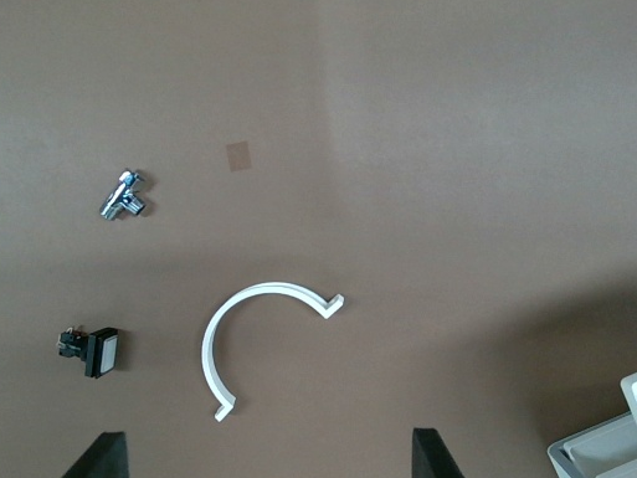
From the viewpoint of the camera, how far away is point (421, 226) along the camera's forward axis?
1.755 ft

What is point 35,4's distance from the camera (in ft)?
1.65

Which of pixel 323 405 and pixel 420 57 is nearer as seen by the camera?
pixel 420 57

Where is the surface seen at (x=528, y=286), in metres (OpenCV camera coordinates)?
(0.235, 0.053, 0.544)

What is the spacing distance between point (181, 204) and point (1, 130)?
0.695 ft

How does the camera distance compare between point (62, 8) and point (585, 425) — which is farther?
point (585, 425)

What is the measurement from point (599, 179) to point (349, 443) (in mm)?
408

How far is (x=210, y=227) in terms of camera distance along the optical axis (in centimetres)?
53.0

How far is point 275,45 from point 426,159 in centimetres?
20.2

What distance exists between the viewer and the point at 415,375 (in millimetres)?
552

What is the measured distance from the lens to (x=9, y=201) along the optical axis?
524 mm

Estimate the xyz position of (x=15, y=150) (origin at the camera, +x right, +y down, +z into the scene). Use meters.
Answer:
(-0.333, -0.097, 0.518)

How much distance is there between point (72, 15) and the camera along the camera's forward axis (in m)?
0.51

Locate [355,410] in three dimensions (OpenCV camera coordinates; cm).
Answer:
(4.3, 20.0, 55.5)

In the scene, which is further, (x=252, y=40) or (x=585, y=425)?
(x=585, y=425)

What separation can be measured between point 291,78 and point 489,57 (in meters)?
0.21

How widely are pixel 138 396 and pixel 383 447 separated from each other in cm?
29.3

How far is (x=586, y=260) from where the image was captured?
542 mm

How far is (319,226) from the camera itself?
0.53 m

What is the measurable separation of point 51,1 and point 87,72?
0.08 m

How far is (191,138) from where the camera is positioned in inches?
20.49
